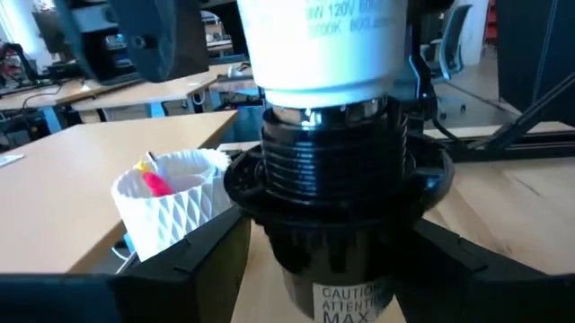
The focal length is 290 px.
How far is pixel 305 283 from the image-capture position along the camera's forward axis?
0.269 ft

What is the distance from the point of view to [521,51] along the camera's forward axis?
2.596 meters

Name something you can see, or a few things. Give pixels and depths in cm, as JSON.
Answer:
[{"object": "black socket", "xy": [337, 223], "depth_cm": 6.8}]

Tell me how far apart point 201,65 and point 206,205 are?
15.8 centimetres

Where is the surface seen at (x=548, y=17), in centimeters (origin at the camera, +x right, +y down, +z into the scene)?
(202.6, -114.7, 225.6)

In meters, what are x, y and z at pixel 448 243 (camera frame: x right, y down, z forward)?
(0.039, 0.020, 0.071)

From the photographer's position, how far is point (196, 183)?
0.311m

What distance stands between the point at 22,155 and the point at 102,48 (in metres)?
1.066

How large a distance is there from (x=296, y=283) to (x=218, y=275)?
0.084ft

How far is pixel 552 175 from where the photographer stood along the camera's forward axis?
433 millimetres

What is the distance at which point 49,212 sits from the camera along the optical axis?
1.776ft

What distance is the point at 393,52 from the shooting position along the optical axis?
0.213 feet

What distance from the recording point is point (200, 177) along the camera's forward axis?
31.4cm

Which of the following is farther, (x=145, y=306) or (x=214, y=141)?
(x=214, y=141)

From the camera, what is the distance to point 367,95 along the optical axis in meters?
0.066

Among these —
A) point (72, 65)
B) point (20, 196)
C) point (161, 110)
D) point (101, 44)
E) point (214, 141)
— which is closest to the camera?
point (101, 44)

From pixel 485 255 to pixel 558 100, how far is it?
0.547 meters

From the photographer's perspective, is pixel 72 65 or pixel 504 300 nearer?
pixel 504 300
